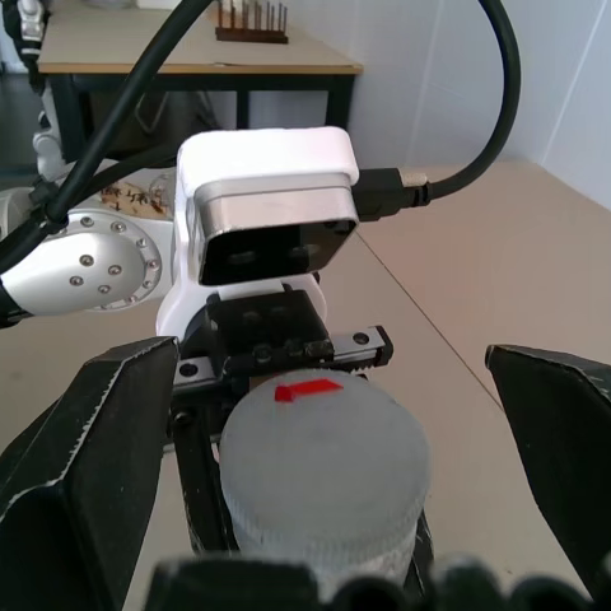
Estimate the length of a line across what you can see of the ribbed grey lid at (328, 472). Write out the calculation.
True size ≈ 4.5 cm
Edge pixels: (220, 444), (426, 498)
Size in pixels = √((426 - 220)² + (498 - 444)²) = 213 px
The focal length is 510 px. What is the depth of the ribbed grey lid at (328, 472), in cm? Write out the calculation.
Distance = focal length · true size / size in pixels = 510 · 4.5 / 213 = 10.8 cm
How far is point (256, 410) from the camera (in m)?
0.122
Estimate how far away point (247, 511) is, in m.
0.099
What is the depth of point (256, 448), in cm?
11.1
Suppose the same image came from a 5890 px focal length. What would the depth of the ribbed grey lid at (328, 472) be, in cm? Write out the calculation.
Distance = focal length · true size / size in pixels = 5890 · 4.5 / 213 = 124.4 cm
